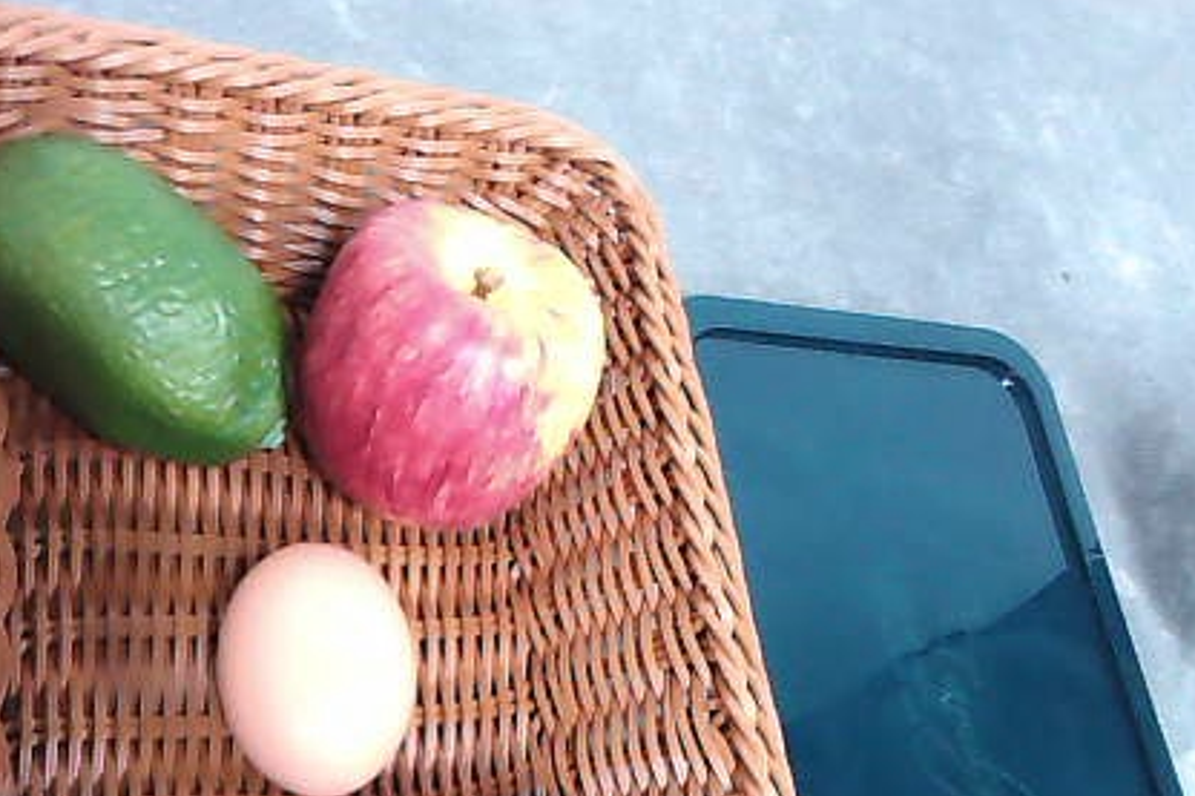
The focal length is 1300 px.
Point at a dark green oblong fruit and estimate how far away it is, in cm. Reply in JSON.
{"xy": [104, 285], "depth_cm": 27.9}
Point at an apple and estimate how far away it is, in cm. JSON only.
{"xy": [455, 337], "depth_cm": 28.5}
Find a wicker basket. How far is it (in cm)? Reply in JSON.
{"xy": [21, 739], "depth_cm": 28.7}
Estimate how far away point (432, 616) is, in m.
0.34
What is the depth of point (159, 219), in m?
0.28
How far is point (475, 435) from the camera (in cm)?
29.4
